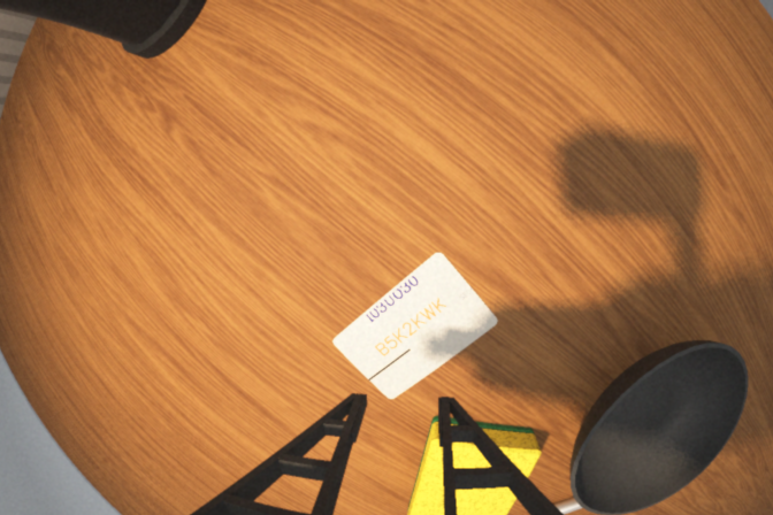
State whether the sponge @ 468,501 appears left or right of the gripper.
Right.
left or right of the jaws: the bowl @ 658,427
Right.
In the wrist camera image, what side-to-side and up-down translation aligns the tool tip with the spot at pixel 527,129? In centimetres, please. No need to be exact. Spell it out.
Right: six centimetres, then up: eleven centimetres.
